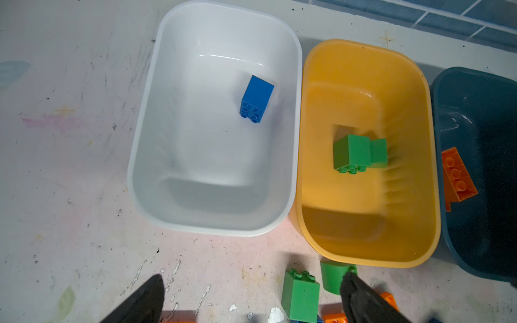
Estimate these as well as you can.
> Reading the image line by line, starting at the top like a page of text, which of the green lego at pixel (352, 158) or the blue brick at pixel (257, 94) comes later?
A. the green lego
B. the blue brick
A
> Splitting the image with a vertical line between the blue brick at pixel (257, 94) and the green brick at pixel (377, 145), is the blue brick at pixel (257, 94) in the right or left part?
A. left
B. right
A
> To make the green lego at pixel (352, 158)'s bounding box enclose the blue brick at pixel (257, 94) as well, do you extend it on the right or left side?
A. right
B. left
B
> Would turning the camera to the left make the green lego at pixel (352, 158) drift toward the edge of the frame?
A. yes
B. no
A
